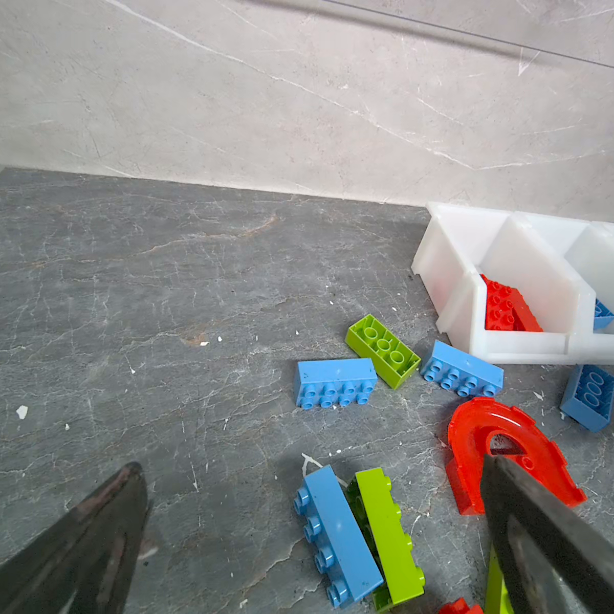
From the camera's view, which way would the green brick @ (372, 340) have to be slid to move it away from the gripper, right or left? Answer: right
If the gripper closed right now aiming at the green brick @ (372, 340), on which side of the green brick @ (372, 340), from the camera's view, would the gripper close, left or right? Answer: left
